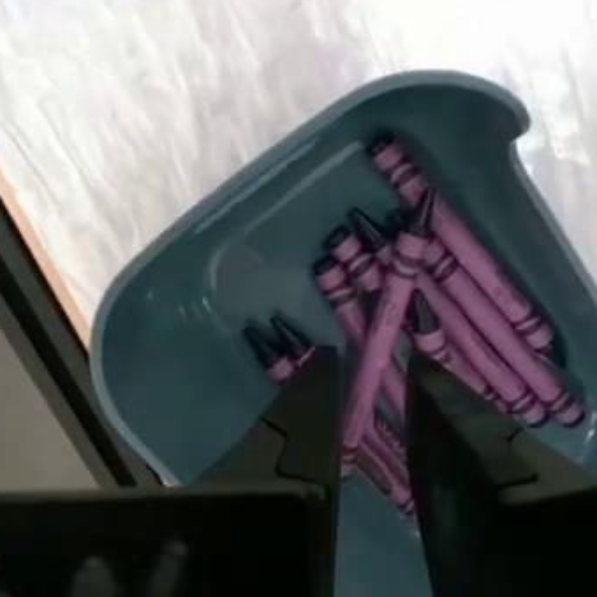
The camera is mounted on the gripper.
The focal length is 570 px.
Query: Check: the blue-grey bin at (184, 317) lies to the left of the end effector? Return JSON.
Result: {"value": true}
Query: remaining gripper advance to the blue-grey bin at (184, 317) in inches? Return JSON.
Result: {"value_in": 2.2}
